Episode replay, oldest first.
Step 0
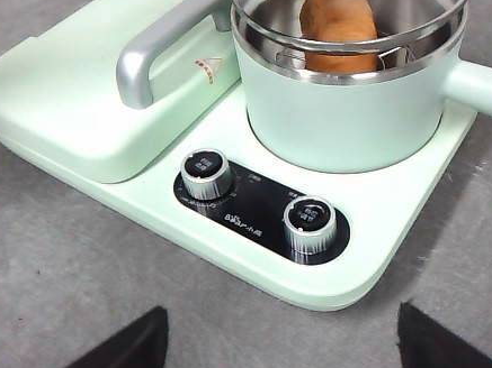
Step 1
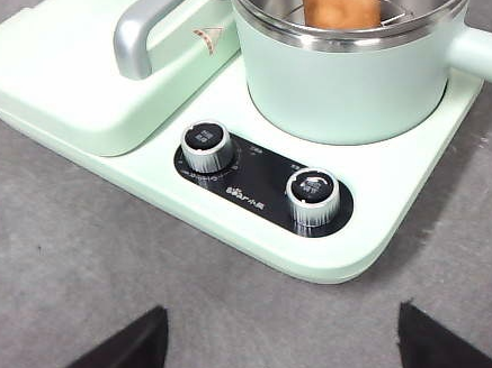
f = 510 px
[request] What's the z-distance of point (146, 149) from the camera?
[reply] The distance between the lens and point (146, 149) is 37 centimeters.
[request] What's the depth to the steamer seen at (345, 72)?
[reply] Relative to the camera, the steamer seen at (345, 72) sits at a depth of 30 centimeters.
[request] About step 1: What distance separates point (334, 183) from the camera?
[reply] In camera coordinates, point (334, 183) has a depth of 31 centimeters.
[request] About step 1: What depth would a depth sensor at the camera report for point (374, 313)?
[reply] The depth of point (374, 313) is 33 centimeters.
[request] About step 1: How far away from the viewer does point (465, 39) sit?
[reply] Relative to the camera, point (465, 39) sits at a depth of 31 centimeters.
